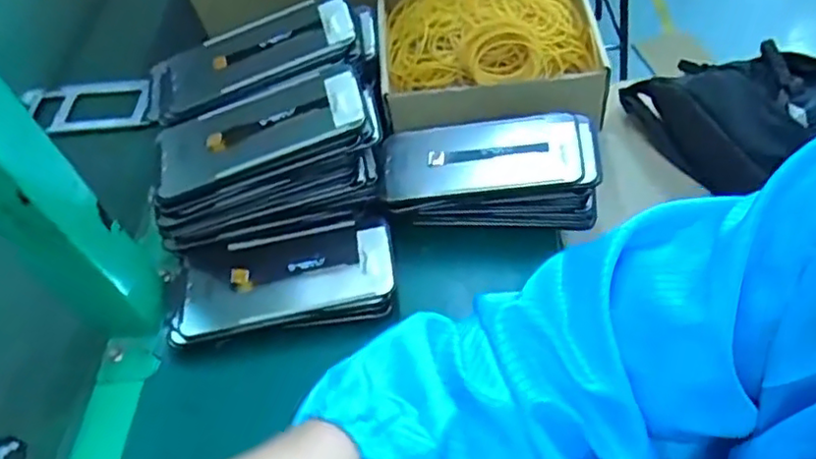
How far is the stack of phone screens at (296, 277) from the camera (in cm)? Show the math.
Opposite edges: (175, 311), (395, 277)
Actual size ≈ 16.8 cm
Apparent size = √((395 − 175)² + (311 − 277)²) = 223 px
Focal length ≈ 640 px
Depth = focal length × actual size ÷ apparent size = 640 × 16.8 ÷ 223 = 48.2 cm
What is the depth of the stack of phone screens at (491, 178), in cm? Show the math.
Opposite edges: (381, 171), (601, 171)
Actual size ≈ 17.7 cm
Apparent size = 601 − 381 = 220 px
Depth = focal length × actual size ÷ apparent size = 640 × 17.7 ÷ 220 = 51.5 cm
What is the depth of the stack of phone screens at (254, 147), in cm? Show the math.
Opposite edges: (155, 210), (380, 125)
Actual size ≈ 18.5 cm
Apparent size = √((380 − 155)² + (210 − 125)²) = 241 px
Depth = focal length × actual size ÷ apparent size = 640 × 18.5 ÷ 241 = 49.1 cm
